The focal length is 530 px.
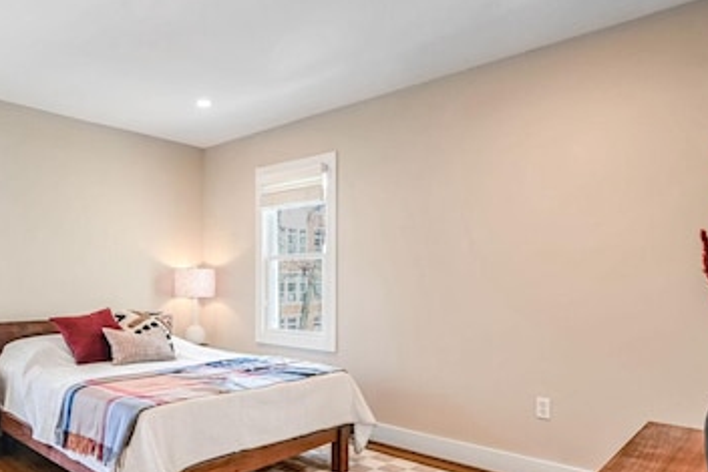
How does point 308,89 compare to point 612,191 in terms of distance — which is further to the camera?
point 308,89

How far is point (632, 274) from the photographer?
10.5 ft

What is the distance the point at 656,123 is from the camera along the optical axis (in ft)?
10.6

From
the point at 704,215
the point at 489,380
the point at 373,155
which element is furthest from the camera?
the point at 373,155

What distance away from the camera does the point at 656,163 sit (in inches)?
126

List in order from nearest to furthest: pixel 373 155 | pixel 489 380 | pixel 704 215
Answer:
pixel 704 215, pixel 489 380, pixel 373 155

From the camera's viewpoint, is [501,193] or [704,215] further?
[501,193]

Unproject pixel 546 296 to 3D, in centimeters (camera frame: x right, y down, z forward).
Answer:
(110, 38, 345)

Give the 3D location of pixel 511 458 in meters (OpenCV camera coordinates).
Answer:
(0.95, 1.41, 3.45)

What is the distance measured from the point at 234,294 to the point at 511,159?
275 cm

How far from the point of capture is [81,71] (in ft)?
11.0

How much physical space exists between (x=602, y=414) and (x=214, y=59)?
10.1ft

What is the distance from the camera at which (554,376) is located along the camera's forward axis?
133 inches

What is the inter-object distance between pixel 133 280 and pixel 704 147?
4.11 meters

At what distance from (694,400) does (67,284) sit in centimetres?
423

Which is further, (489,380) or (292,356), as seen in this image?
(292,356)

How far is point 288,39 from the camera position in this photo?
10.5ft

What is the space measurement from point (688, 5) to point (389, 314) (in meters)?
2.38

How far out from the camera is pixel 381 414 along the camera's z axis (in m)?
4.05

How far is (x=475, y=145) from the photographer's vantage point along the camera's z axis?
12.4ft

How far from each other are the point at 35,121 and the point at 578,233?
3949mm

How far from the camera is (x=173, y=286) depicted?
499 cm

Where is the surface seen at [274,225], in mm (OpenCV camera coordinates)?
(-769, -82, 4931)
